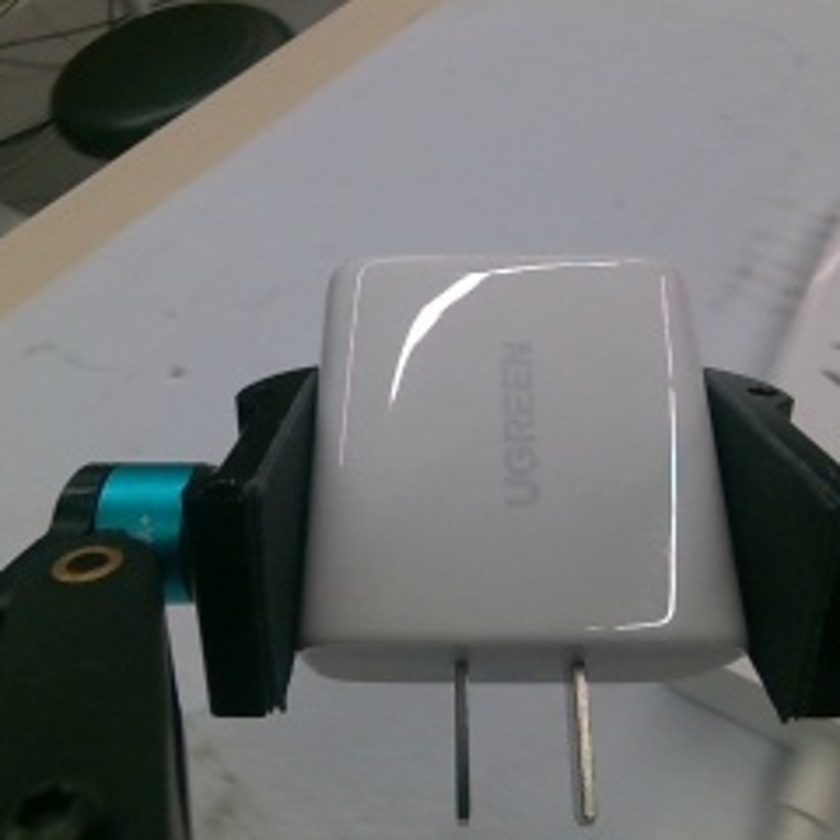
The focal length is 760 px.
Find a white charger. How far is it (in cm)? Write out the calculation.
Pixel: (516, 561)
Endpoints: (309, 540), (729, 540)
Apparent size = 729 - 309 = 420 px
Actual size ≈ 5.1 cm
Distance = focal length × actual size / apparent size = 760 × 5.1 / 420 = 9.2 cm
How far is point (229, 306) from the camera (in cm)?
31.1
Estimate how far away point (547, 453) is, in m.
0.095
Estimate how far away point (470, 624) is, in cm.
8.8
